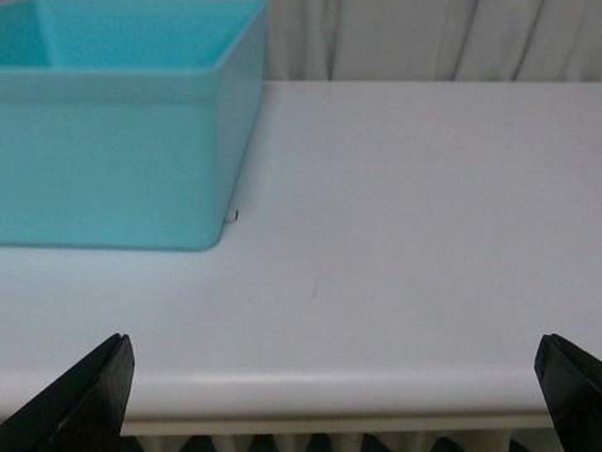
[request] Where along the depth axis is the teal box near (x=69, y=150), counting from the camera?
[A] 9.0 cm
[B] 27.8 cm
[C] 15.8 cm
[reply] B
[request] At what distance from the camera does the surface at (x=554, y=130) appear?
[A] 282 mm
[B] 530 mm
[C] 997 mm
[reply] B
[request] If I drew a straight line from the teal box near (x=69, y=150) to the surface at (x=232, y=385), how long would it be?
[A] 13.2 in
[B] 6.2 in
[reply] B
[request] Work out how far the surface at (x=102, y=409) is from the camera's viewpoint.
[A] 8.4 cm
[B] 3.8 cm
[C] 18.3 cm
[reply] A
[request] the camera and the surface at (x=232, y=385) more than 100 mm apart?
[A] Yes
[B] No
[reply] A
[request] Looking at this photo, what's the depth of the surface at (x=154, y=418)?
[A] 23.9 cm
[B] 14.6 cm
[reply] A
